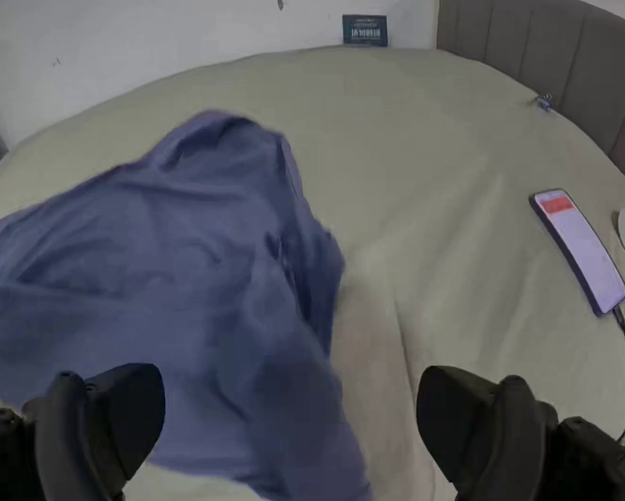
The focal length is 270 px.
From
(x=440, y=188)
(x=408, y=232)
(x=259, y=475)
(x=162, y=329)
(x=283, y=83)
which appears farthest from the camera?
(x=283, y=83)

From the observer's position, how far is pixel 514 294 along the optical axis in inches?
7.50

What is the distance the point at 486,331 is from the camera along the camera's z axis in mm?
176

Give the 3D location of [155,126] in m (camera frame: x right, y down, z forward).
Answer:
(-0.300, -0.237, 0.420)

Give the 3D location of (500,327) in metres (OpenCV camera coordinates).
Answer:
(0.151, 0.062, 0.176)

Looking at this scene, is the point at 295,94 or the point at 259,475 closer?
the point at 259,475

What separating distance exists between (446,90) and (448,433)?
21.74 inches

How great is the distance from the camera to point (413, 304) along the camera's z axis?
0.194 meters

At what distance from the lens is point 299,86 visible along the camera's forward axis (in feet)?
1.549

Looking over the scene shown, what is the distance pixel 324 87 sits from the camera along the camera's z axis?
457 mm

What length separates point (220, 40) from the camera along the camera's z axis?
74.0cm

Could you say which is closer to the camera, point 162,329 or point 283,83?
point 162,329

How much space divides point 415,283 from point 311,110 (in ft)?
1.052

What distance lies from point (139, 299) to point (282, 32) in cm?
99.9

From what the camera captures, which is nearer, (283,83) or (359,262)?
(359,262)

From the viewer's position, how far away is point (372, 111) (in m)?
0.375

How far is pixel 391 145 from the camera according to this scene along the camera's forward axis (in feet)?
1.024

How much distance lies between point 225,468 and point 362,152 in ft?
1.100

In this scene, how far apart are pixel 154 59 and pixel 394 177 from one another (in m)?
1.043

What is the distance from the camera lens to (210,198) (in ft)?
0.844

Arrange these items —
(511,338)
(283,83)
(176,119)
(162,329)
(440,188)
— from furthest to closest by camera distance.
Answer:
(283,83) → (176,119) → (440,188) → (162,329) → (511,338)

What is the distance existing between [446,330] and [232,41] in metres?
1.070

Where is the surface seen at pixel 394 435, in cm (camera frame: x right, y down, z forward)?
(5.5, 11.9, 14.3)
